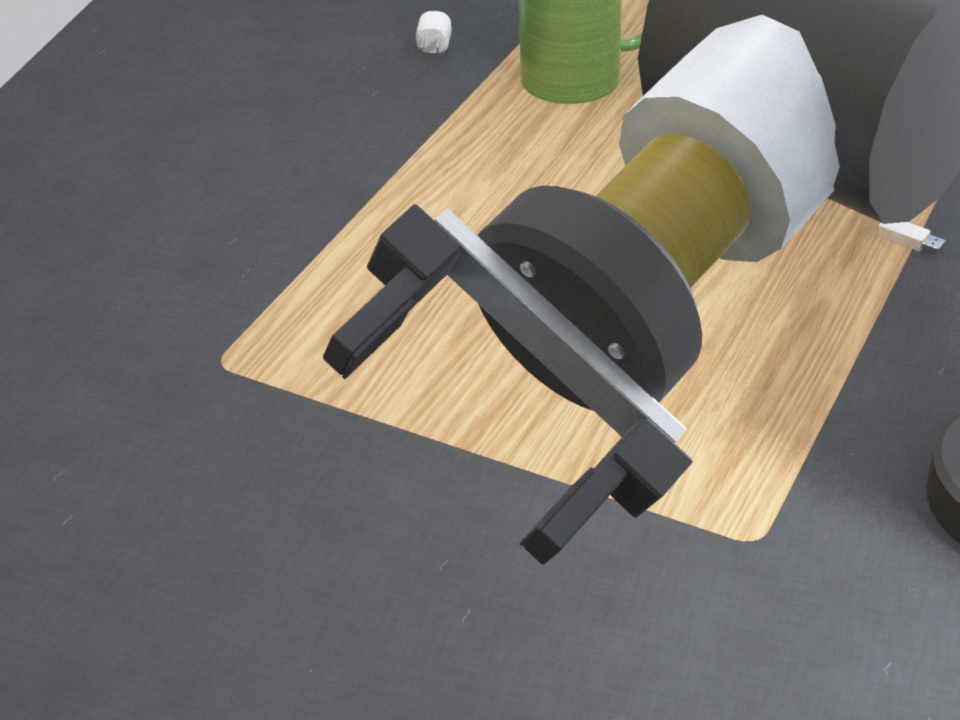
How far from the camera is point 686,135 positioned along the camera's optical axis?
1.623 feet

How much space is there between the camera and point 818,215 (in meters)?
1.143

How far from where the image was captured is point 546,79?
125.7 cm

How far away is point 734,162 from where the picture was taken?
0.488m

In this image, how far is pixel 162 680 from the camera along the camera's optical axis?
848 millimetres

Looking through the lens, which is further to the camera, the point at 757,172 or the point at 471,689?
the point at 471,689

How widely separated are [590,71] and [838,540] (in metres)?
0.484

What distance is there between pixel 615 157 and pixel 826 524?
0.390 metres

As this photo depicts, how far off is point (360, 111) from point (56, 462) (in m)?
0.420

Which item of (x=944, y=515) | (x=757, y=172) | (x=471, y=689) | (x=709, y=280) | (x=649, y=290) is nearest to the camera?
(x=649, y=290)

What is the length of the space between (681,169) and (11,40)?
8.433 feet

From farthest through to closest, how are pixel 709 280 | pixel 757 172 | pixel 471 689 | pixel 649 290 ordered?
pixel 709 280
pixel 471 689
pixel 757 172
pixel 649 290

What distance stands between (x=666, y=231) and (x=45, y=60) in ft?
3.237

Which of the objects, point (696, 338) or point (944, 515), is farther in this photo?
point (944, 515)

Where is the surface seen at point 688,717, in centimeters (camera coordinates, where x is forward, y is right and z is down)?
(82.0, 10.5, 18.0)

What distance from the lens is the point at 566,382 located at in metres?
0.477

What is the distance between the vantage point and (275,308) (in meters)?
1.082

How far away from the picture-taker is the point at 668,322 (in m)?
0.451

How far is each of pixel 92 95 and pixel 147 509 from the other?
1.567 ft

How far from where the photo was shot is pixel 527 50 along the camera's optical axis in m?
1.256

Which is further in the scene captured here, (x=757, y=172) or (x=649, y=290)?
(x=757, y=172)

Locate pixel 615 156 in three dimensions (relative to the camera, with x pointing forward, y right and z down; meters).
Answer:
(1.207, 0.101, -0.151)

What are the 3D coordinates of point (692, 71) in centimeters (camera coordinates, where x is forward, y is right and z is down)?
(49.4, 6.5, -8.8)
